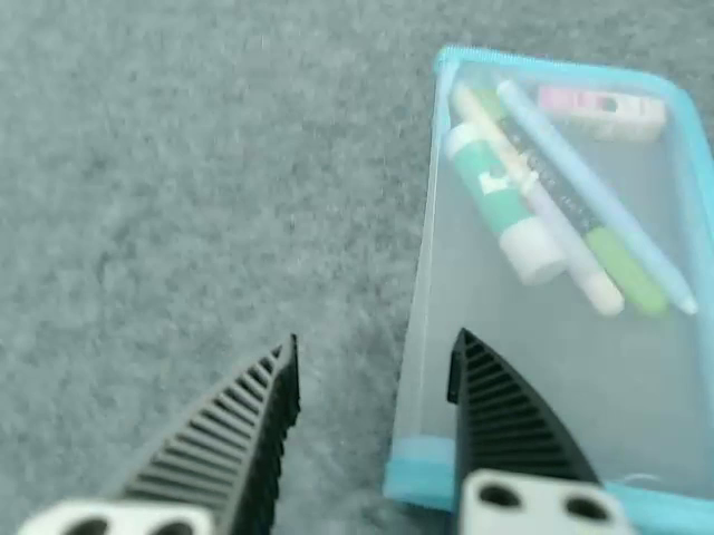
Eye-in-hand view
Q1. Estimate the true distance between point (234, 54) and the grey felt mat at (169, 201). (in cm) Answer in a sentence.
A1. Measured in 3D, the distance from point (234, 54) to the grey felt mat at (169, 201) is 9.6 cm.

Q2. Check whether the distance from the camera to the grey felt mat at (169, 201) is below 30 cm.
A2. Yes

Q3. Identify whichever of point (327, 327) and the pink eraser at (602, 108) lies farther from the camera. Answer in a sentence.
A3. Of point (327, 327) and the pink eraser at (602, 108), the one with the larger depth is the pink eraser at (602, 108).

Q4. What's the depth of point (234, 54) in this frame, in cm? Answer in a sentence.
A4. The range from the camera to point (234, 54) is 27.0 cm.

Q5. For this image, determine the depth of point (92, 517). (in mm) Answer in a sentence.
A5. From where the picture was taken, point (92, 517) is about 71 mm away.

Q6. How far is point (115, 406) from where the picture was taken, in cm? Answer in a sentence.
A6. The distance from the camera to point (115, 406) is 18.8 cm.

